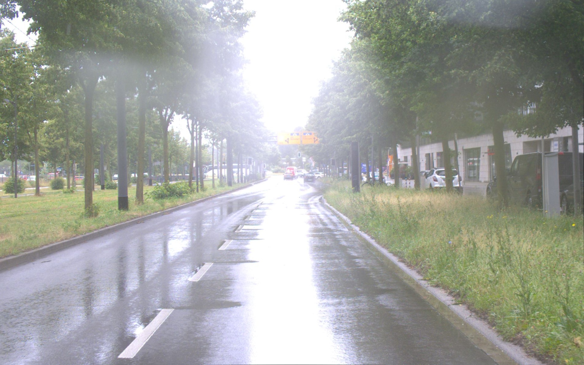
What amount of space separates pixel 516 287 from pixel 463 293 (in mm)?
816

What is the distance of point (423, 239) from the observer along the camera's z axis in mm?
18865

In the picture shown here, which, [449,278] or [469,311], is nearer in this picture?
[469,311]

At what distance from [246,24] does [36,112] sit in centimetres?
3134

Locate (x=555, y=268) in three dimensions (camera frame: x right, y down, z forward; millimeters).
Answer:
(3118, 1048, 12231)

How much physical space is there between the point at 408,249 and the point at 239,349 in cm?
987

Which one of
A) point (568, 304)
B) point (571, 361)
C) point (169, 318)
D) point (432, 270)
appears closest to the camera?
point (571, 361)

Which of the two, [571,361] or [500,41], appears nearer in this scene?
[571,361]

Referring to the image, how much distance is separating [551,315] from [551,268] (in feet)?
8.47

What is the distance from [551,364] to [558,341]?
0.23 m

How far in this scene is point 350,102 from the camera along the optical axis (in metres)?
57.5

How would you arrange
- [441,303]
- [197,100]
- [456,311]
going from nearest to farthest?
[456,311] → [441,303] → [197,100]

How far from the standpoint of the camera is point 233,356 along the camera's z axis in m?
8.46

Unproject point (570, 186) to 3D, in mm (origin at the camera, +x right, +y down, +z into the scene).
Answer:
(7085, 204, 26365)

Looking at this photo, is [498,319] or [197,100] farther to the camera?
[197,100]

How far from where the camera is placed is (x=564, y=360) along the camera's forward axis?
7610 mm

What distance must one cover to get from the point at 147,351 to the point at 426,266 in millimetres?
7665

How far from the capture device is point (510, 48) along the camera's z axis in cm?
1832

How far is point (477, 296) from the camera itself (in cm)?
1117

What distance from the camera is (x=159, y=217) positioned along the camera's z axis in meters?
32.2

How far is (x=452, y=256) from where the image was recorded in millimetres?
13571

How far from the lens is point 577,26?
17994 mm

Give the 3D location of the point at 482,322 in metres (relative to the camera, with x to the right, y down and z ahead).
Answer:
(1.87, 1.39, 10.17)
